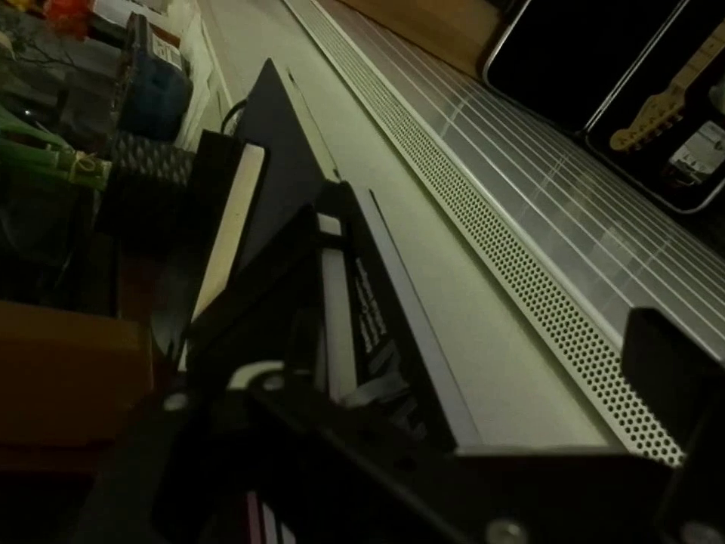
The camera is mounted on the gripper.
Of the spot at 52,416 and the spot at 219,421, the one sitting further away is the spot at 52,416.
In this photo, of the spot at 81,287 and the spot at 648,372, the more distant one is the spot at 81,287.
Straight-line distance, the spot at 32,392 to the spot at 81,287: 0.16 m.
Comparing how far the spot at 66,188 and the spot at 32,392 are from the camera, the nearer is the spot at 32,392.
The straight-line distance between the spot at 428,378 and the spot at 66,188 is 0.42 m.
